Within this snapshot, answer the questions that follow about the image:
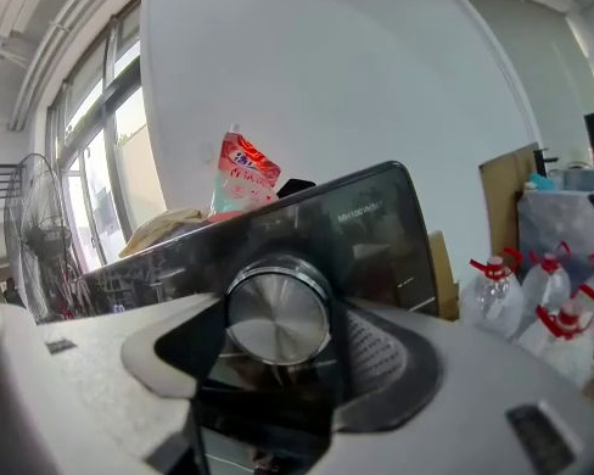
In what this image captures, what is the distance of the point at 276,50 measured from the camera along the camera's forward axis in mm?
674

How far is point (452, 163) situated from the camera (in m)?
0.73

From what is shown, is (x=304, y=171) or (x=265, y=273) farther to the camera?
(x=304, y=171)

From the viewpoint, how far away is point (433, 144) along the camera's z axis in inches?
28.53

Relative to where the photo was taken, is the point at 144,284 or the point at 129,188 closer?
the point at 144,284

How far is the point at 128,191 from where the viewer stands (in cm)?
140.1

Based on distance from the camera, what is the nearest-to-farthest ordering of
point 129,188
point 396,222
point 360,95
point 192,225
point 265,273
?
point 265,273
point 396,222
point 192,225
point 360,95
point 129,188

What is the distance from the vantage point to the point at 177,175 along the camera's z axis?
919 mm

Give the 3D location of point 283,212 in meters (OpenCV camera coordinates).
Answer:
(-0.008, -0.015, 0.109)

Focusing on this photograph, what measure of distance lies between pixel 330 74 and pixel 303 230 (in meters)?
1.00

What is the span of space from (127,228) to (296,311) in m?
2.26

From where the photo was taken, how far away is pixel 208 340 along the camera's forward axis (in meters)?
0.07

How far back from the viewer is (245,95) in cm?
76.0

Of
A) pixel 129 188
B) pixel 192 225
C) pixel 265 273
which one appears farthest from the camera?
pixel 129 188

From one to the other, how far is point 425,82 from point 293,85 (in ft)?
2.29

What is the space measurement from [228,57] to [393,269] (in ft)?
4.15

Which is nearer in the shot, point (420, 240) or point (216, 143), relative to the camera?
point (420, 240)

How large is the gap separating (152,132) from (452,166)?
176.6cm

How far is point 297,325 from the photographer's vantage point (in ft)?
0.30

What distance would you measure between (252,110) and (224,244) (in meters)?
0.95

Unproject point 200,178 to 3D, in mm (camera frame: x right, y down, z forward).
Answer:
(-539, -318, 905)

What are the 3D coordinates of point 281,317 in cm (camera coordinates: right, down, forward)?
(-0.7, 4.1, 9.2)

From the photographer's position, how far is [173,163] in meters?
0.90
